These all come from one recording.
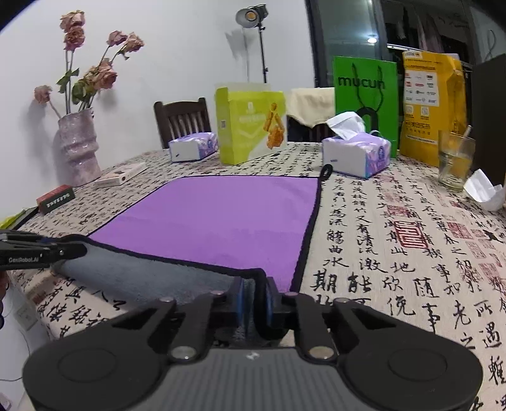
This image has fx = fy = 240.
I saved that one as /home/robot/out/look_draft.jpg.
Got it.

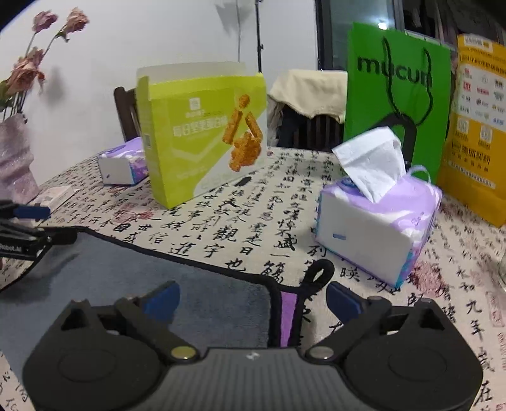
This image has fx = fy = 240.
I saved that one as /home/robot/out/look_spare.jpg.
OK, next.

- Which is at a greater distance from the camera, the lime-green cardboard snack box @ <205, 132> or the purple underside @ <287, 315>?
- the lime-green cardboard snack box
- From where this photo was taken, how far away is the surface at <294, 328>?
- approximately 0.154 metres
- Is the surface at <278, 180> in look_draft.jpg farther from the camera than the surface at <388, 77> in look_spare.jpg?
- yes
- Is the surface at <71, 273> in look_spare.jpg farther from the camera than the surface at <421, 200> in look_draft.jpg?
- no
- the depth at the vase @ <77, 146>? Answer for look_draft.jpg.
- approximately 0.535 metres
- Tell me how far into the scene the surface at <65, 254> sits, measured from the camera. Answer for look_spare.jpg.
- approximately 0.206 metres
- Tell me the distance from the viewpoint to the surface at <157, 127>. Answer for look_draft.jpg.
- approximately 1.003 metres
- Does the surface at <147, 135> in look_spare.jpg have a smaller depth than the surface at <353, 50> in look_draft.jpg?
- yes
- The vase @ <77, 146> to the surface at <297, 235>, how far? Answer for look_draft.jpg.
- approximately 0.701 metres
